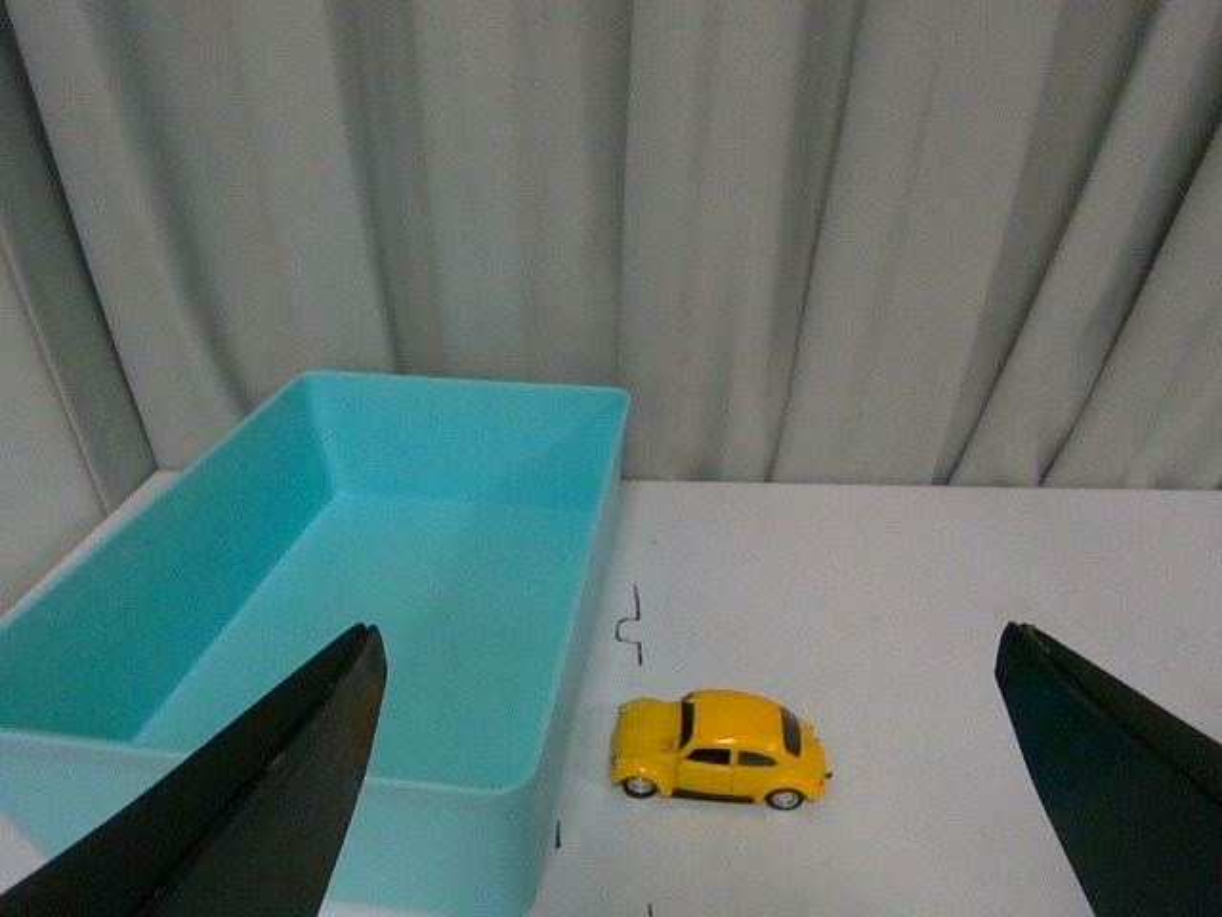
| the yellow beetle toy estimated length | 0.104 m |
| the yellow beetle toy grip opening | 0.050 m |
| closer: the open turquoise box or the yellow beetle toy | the yellow beetle toy |
